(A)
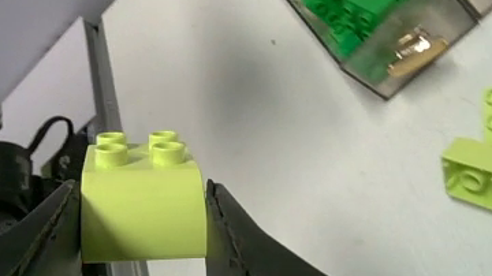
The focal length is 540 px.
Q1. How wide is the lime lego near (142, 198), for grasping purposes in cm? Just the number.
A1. 3.1

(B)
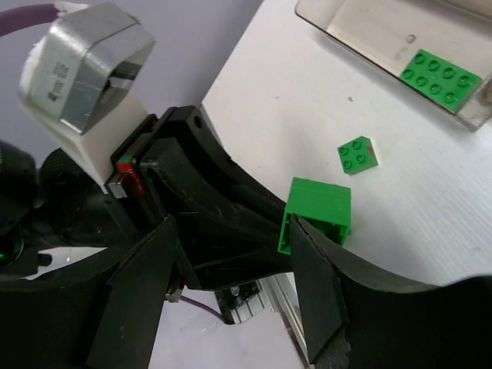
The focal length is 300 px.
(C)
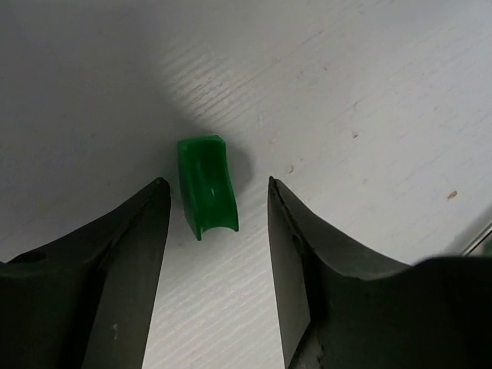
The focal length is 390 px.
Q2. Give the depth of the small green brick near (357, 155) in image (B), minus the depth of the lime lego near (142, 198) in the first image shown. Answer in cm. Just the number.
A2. 18.4

